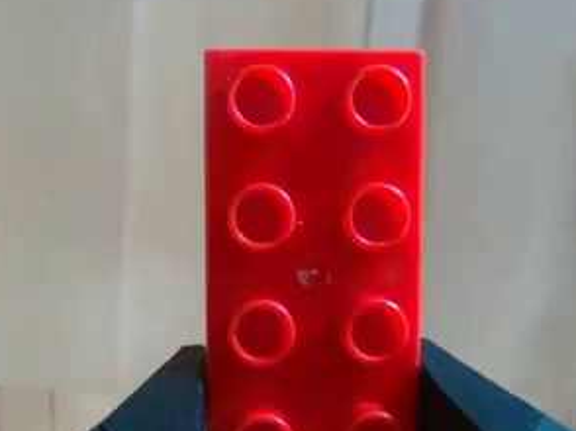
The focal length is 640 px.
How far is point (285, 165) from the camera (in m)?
0.088
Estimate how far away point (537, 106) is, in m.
0.201
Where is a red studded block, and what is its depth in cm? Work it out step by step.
Location: (312, 110)
Edges: (208, 267), (420, 267)
Size in the image = 420 - 208 = 212 px
Actual size ≈ 3.0 cm
Distance = focal length × actual size / size in the image = 640 × 3.0 / 212 = 9.1 cm
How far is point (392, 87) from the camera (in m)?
0.087
